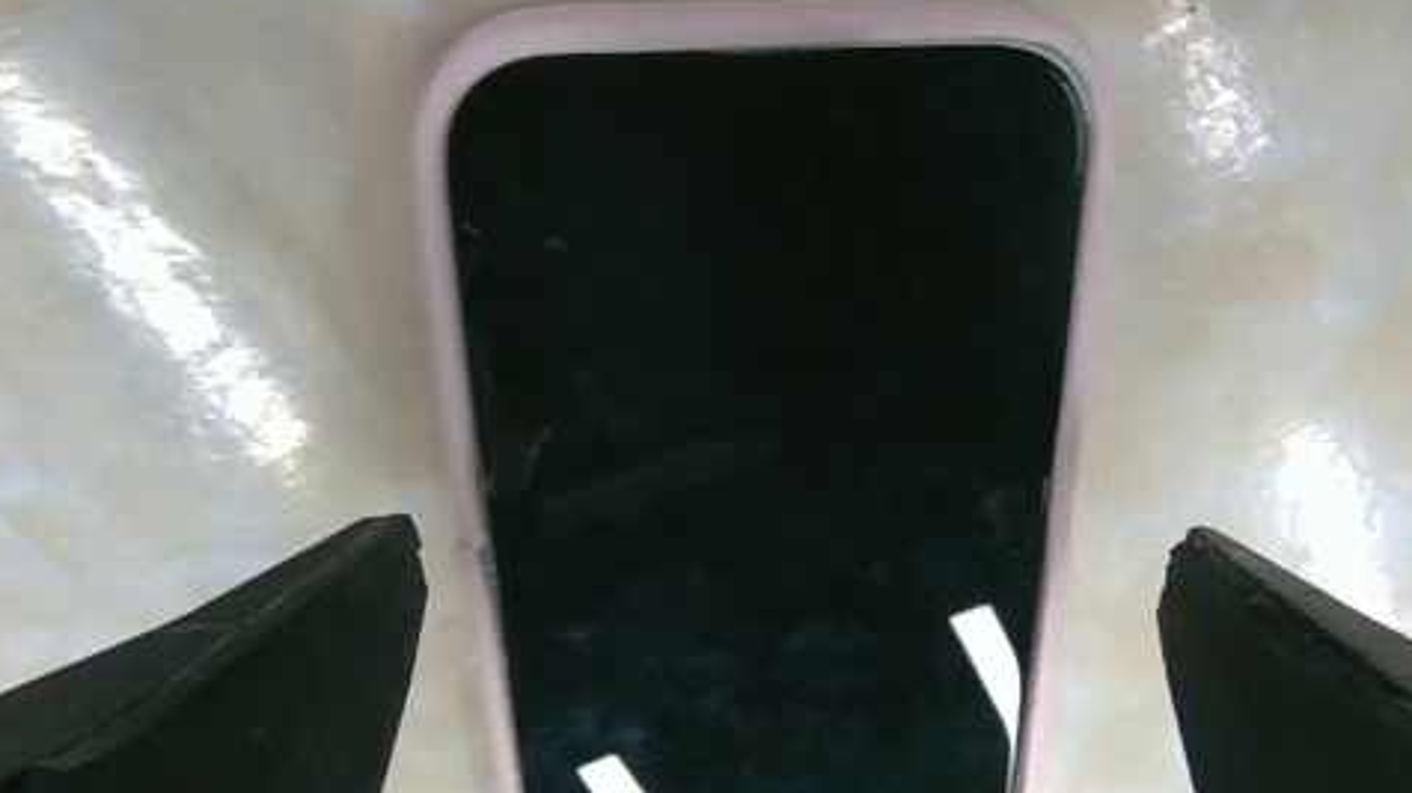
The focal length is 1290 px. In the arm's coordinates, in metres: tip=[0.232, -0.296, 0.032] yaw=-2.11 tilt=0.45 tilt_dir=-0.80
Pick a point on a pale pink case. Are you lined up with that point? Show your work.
Pale pink case: pixel (676, 25)
Where the gripper would land: (768, 513)
Offset right in the image ≈ -0.009 m
Offset up in the image ≈ 0.058 m
Image right, in the arm's axes = (cos(yaw), sin(yaw)) = (cos(-2.11), sin(-2.11)) = (-0.513, -0.858)
Image up, in the arm's axes = (-sin(yaw), cos(yaw)) = (0.858, -0.513)
Move = offset right × image right + offset up × image up = -0.009 × (-0.513, -0.858) + 0.058 × (0.858, -0.513) = (0.054, -0.022) m
New position = tip + move = (0.232, -0.296) + (0.054, -0.022) = (0.286, -0.318) m
Length of the move = √(0.054² + (-0.022)²) = 0.058 m
Lined up (within 0.02 m)? 0.058 ≥ 0.02, so no
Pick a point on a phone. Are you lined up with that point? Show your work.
Phone: pixel (753, 194)
Where the gripper would land: (768, 513)
Offset right in the image ≈ -0.001 m
Offset up in the image ≈ 0.041 m
Image right, in the arm's axes = (cos(yaw), sin(yaw)) = (cos(-2.11), sin(-2.11)) = (-0.513, -0.858)
Image up, in the arm's axes = (-sin(yaw), cos(yaw)) = (0.858, -0.513)
Move = offset right × image right + offset up × image up = -0.001 × (-0.513, -0.858) + 0.041 × (0.858, -0.513) = (0.036, -0.020) m
New position = tip + move = (0.232, -0.296) + (0.036, -0.020) = (0.268, -0.316) m
Length of the move = √(0.036² + (-0.020)²) = 0.041 m
Lined up (within 0.02 m)? 0.041 ≥ 0.02, so no
